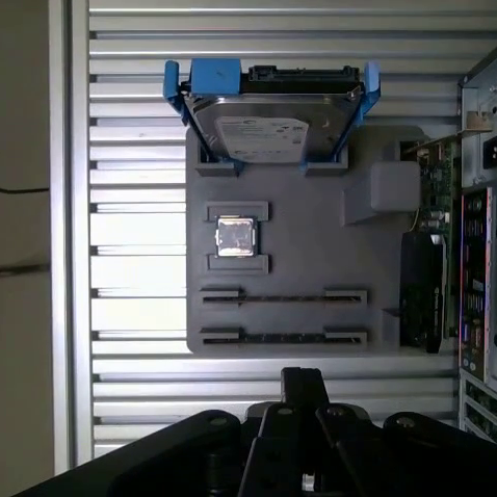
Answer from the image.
To grasp the small square silver processor chip at (236, 231), the gripper must open about 3 centimetres.
Of the hard drive at (268, 114) and the small square silver processor chip at (236, 231), the more remote from the camera is the small square silver processor chip.
